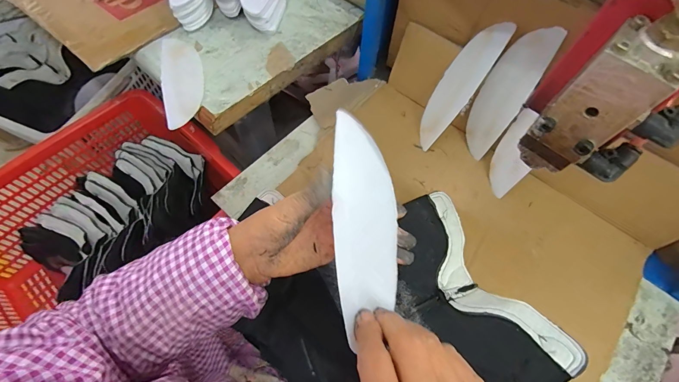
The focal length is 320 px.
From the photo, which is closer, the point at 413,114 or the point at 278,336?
the point at 278,336

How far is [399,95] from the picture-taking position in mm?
638

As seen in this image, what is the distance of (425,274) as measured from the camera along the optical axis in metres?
0.393

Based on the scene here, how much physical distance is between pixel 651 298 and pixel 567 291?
13.1cm

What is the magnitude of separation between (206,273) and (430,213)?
0.936 ft

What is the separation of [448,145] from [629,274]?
33.9cm

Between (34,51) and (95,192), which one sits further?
(34,51)

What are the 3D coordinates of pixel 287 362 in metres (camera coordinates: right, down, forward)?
(-0.061, 0.204, 0.380)

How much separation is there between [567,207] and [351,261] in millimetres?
468

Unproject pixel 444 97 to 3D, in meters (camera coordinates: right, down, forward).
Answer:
(0.177, -0.157, 0.537)

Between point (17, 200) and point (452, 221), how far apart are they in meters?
0.888

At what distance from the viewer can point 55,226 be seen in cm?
69.2

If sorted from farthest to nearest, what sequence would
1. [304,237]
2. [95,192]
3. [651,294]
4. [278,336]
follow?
1. [95,192]
2. [651,294]
3. [278,336]
4. [304,237]

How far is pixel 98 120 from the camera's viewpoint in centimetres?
72.3

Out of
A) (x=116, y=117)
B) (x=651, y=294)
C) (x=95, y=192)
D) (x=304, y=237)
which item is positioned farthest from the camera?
(x=116, y=117)

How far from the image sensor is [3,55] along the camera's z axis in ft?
2.659

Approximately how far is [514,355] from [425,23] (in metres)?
0.497

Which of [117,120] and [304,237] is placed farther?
[117,120]

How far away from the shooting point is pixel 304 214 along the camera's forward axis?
257 mm

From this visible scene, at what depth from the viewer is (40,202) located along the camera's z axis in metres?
0.738

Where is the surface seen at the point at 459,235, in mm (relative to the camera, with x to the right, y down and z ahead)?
(159, 59, 425)

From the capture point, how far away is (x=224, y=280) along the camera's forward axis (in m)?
0.278

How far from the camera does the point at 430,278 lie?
0.391 m
